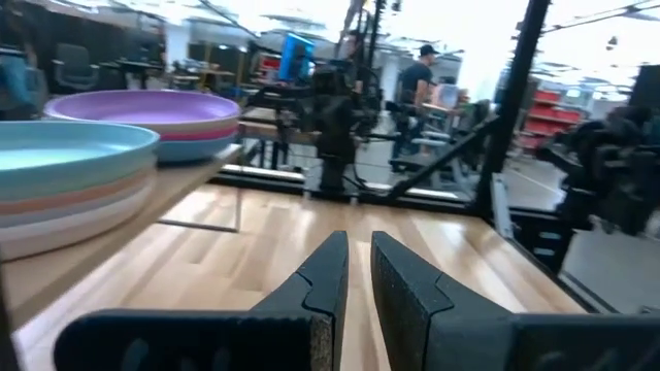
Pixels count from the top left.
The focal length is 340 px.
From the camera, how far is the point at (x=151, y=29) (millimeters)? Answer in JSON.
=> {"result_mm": 4287}
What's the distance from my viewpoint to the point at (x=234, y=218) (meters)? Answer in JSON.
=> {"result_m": 0.603}
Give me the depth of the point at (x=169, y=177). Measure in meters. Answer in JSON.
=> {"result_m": 0.323}
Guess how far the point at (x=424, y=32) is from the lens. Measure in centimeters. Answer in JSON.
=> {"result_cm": 430.1}
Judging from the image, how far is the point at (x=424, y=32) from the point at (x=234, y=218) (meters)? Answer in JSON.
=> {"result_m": 4.458}
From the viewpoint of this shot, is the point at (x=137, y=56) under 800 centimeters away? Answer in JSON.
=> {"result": true}
